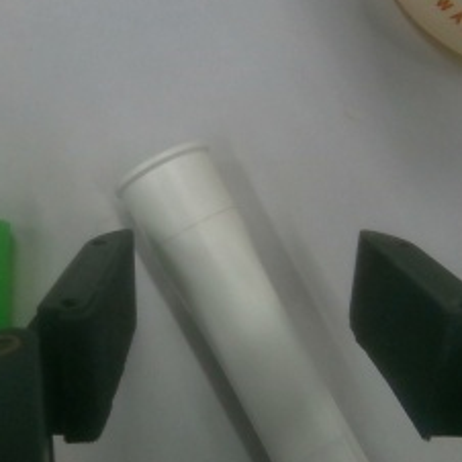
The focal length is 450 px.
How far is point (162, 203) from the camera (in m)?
0.106
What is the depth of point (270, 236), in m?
0.128
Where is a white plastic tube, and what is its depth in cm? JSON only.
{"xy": [172, 193], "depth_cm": 10.4}
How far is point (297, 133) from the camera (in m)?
0.132
